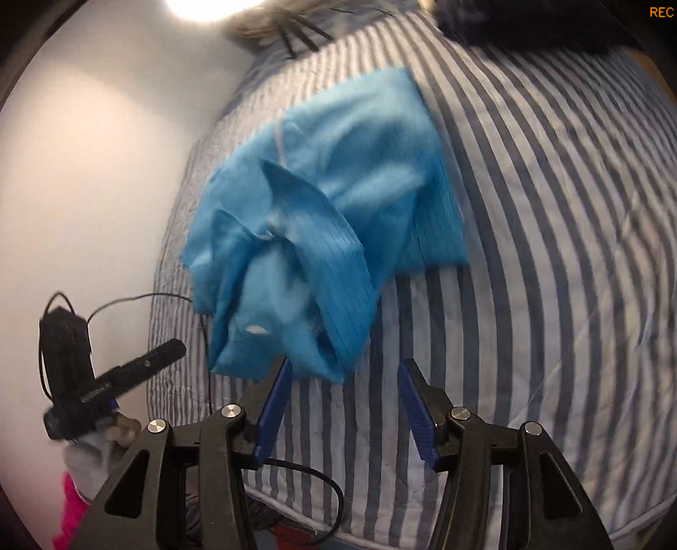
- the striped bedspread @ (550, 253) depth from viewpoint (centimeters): 12.8
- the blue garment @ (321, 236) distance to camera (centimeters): 16.1
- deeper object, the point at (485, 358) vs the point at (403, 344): point at (403, 344)
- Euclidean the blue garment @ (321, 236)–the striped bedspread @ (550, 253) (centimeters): 15.2
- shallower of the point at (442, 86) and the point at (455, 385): point at (455, 385)
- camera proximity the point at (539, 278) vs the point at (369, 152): point at (539, 278)
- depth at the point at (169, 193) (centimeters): 50.7
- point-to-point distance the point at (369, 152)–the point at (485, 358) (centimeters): 17.0
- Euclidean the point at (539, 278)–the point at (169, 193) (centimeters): 69.7
